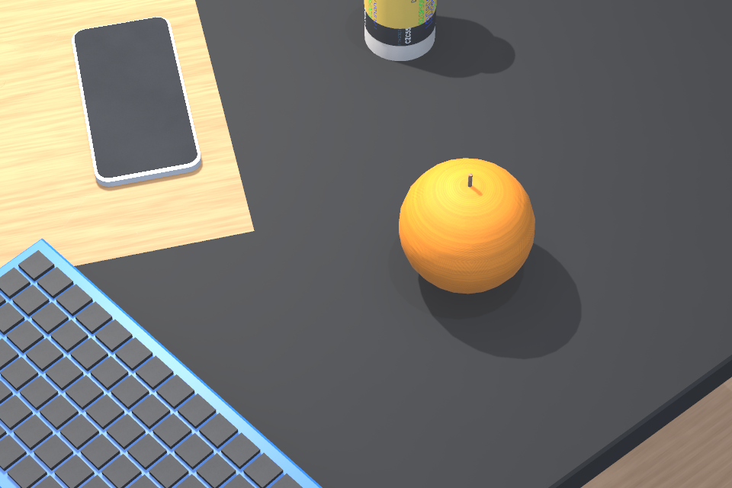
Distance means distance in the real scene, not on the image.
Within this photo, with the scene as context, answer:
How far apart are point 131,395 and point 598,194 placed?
0.337m

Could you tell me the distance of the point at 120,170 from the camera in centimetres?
101.3

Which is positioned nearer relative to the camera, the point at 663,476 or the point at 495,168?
the point at 495,168

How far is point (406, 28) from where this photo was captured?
3.480 ft

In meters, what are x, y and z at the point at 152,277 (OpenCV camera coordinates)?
(-0.136, 0.022, 0.969)

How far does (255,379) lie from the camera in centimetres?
92.2

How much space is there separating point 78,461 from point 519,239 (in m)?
0.290

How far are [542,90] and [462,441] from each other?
0.291 m

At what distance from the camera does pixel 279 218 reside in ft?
3.276

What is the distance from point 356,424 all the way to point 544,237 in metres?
0.185

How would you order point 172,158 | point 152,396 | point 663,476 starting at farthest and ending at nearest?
point 663,476
point 172,158
point 152,396

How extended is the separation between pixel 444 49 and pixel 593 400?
30.7cm

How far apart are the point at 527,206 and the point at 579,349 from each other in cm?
9.4

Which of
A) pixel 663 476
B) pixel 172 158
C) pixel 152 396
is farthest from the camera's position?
pixel 663 476

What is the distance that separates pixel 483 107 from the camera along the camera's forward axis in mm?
1058

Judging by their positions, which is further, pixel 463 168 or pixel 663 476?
pixel 663 476

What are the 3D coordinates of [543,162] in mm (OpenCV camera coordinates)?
(120, -55, 1027)

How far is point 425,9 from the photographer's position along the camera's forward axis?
1055 mm

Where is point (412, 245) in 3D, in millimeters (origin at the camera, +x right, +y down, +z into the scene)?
(28, 1, 923)

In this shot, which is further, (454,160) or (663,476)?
(663,476)

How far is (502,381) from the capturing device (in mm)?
920

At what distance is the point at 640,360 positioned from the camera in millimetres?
929

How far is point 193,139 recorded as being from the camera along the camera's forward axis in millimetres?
1030
